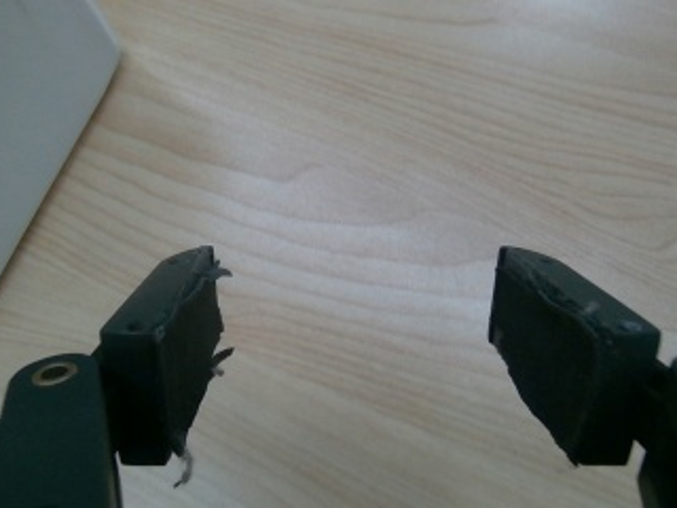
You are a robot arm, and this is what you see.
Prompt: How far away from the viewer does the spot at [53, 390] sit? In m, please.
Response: 0.06 meters, roughly.

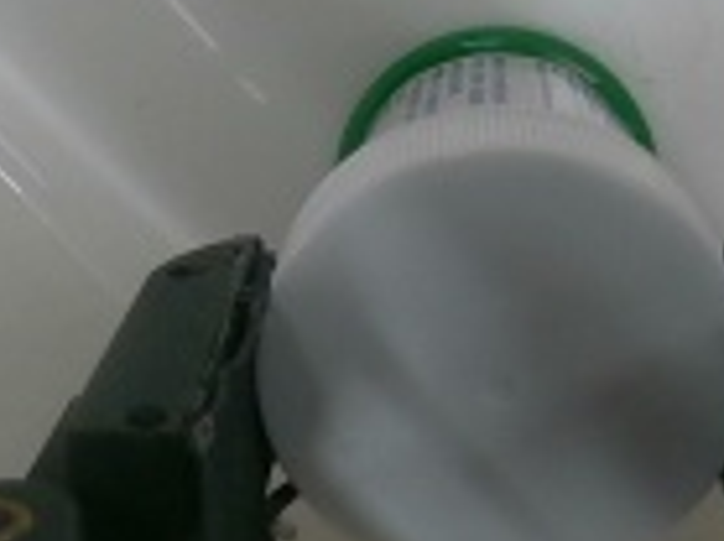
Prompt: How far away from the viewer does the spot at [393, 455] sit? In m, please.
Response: 0.09 meters, roughly.

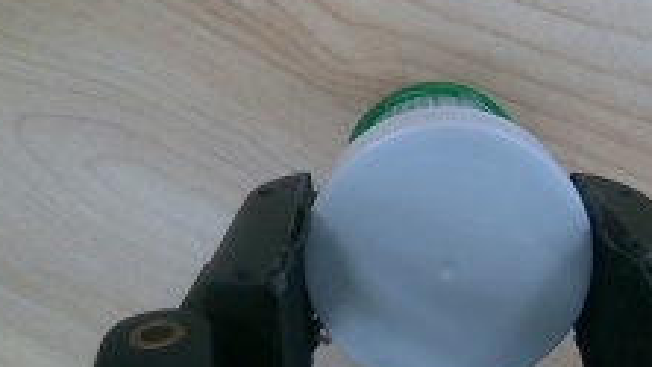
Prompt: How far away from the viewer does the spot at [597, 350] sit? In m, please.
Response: 0.09 meters, roughly.

